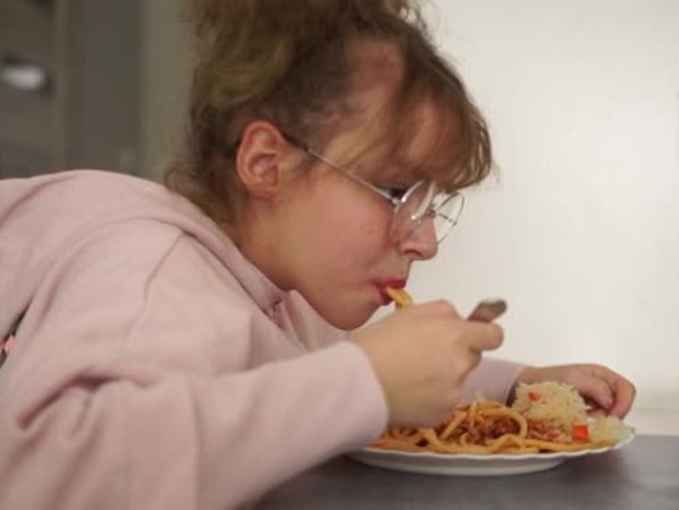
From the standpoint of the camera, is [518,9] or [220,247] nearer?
[220,247]

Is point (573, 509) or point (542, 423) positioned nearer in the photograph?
point (573, 509)

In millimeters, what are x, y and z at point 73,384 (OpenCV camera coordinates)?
(-158, 77, 572)

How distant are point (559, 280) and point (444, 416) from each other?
48 cm

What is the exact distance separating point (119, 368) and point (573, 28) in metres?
0.72

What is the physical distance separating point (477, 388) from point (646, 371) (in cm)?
25

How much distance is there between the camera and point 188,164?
2.91 feet

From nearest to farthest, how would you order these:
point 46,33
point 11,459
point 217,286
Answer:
point 11,459 → point 217,286 → point 46,33

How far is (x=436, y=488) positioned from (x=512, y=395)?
1.04 ft

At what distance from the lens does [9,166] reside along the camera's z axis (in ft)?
7.19

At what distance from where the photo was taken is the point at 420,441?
0.72 m

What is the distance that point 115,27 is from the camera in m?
2.54

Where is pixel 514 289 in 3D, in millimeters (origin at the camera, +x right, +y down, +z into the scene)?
(196, 39, 1099)

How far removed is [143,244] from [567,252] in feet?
1.93

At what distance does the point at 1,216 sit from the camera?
76 cm

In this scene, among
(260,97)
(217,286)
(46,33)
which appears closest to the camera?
(217,286)

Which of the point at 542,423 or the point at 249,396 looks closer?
the point at 249,396

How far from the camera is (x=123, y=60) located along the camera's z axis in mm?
2534

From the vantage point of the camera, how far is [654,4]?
3.57 feet

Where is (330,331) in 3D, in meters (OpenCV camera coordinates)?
(-0.01, 0.08, 1.06)

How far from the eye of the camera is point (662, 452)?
0.76 meters

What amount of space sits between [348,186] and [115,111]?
6.19 ft

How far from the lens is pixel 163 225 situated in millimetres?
685
